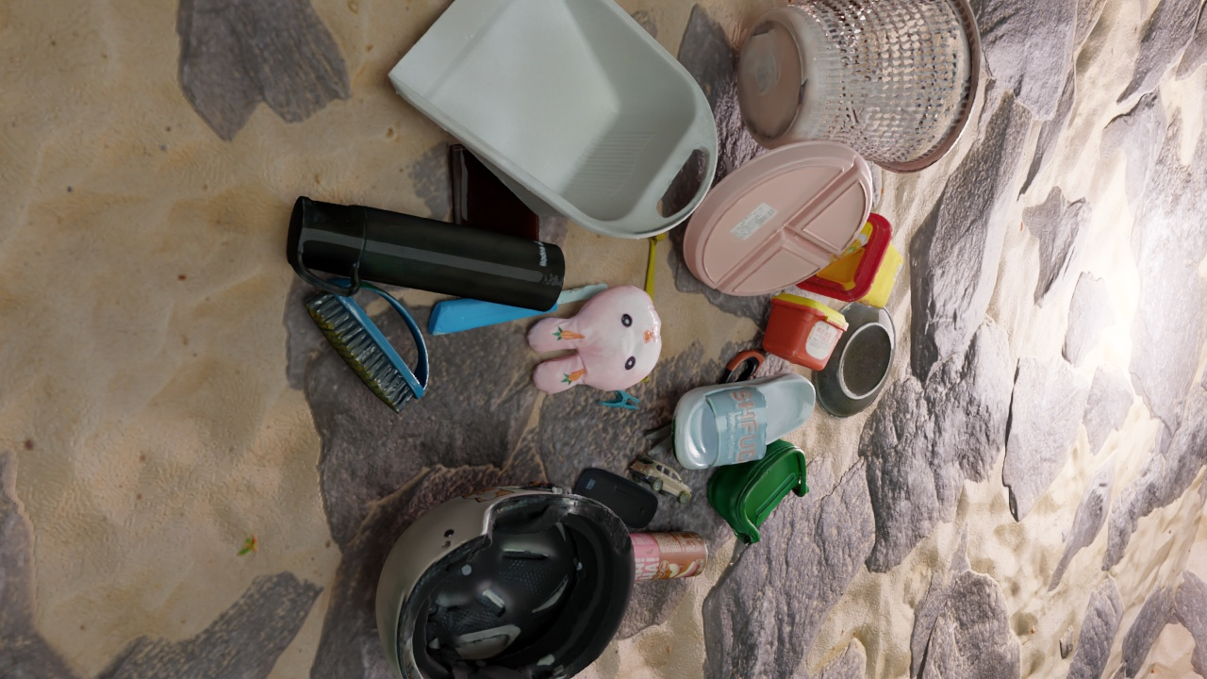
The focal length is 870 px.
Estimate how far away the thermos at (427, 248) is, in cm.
78.2
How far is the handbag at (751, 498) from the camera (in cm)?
114.3
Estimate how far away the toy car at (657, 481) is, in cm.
105.3
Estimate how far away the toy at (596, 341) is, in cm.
94.6
